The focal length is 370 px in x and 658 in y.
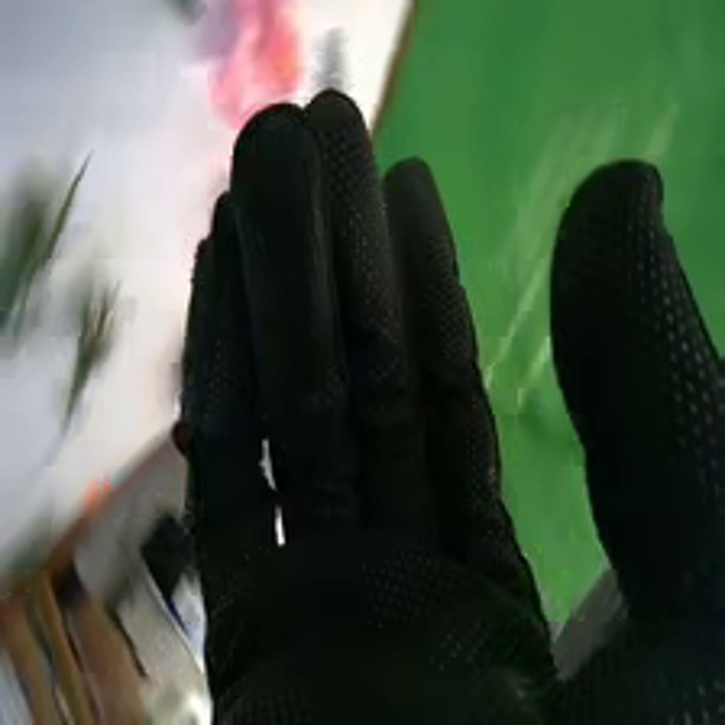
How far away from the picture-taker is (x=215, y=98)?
0.733ft

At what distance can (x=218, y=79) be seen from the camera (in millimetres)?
217

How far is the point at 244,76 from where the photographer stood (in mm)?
231

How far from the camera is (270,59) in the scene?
24.2 centimetres

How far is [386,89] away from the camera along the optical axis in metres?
0.426

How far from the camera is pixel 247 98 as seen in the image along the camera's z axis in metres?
0.243

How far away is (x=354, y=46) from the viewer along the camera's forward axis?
1.080 feet
